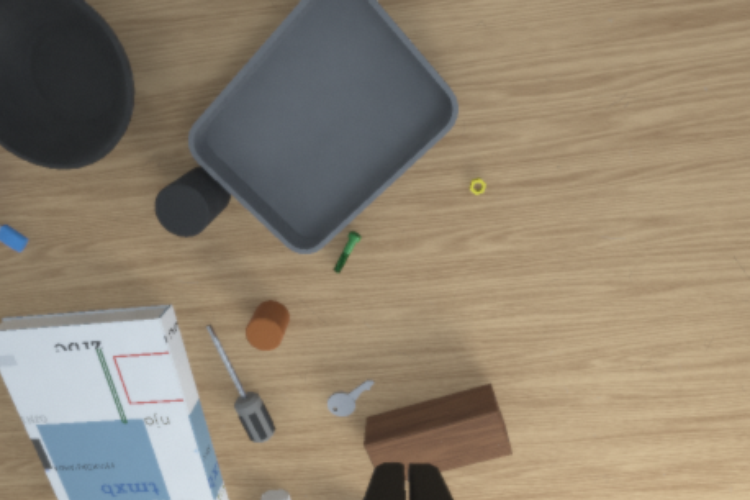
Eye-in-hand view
Give the straight-line distance between the tray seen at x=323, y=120 and the tool tip. Report lengths in inches.
Answer:
around 11.9 inches
Determine whether the bowl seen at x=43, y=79 is within 34 inches of the end-effector fingertips.
Answer:
yes
To center the gripper on the block seen at x=439, y=431, go left or right?
Answer:
right
Are my fingertips within 24 inches of the bolt?
Answer:
yes
How far must I translate sideways so my jaws align with the cylinder seen at x=190, y=204, in inches?
Answer:
left by 4.8 inches
To get my fingers lined up with the screwdriver, which way and how far do I move sideways, in inches?
Answer:
left by 4.4 inches
Which is the closer one to the gripper tips, the cylinder seen at x=267, y=325 or the key?
Answer:
the cylinder
Left/right offset of the spot at pixel x=695, y=345 with respect to the end effector, in inches?
Answer:
right by 9.1 inches
